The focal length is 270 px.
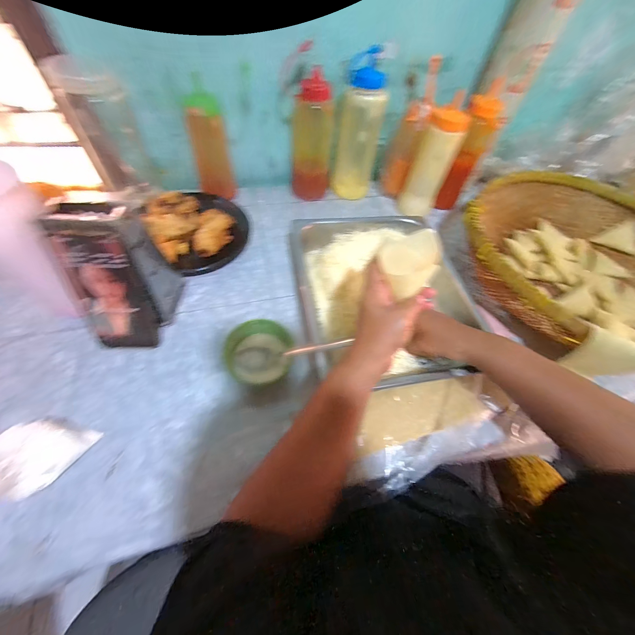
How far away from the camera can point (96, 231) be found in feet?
0.95

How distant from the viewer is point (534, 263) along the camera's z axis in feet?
1.72

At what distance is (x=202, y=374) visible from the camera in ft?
1.24

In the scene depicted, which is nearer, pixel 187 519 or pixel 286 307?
pixel 187 519

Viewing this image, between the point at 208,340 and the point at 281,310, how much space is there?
0.12 m

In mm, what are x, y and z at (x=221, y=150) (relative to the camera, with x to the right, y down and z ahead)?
(-192, -334, 541)

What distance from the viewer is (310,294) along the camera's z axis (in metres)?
0.45

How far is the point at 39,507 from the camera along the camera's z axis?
28.1cm

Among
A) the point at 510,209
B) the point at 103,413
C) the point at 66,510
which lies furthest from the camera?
the point at 510,209

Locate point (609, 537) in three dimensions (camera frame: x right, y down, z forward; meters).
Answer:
(0.278, 0.210, 0.259)

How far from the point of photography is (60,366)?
1.209 feet

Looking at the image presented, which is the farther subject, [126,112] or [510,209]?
[510,209]

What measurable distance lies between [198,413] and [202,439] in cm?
3.3

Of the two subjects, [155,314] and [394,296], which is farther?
[155,314]

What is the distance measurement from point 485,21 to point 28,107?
81.7cm

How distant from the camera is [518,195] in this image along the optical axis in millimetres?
611

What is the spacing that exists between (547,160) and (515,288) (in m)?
0.44

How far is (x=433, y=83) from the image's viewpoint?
495 mm

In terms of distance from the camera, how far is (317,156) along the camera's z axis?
1.866 ft

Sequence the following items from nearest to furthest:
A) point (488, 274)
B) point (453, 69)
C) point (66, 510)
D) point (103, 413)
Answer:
point (66, 510)
point (103, 413)
point (488, 274)
point (453, 69)

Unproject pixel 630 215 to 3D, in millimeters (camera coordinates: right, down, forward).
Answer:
(623, -203, 540)

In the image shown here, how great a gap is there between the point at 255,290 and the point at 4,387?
34.2 centimetres

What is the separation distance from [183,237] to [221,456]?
1.204 ft
